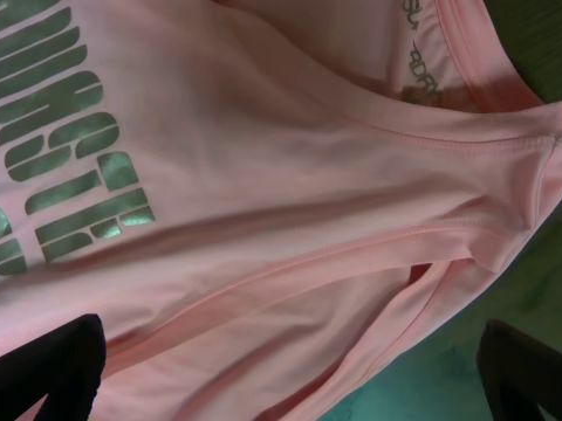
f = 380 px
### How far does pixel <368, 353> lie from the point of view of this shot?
around 204 millimetres

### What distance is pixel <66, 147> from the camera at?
around 199 millimetres

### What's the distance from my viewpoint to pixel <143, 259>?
around 201 millimetres

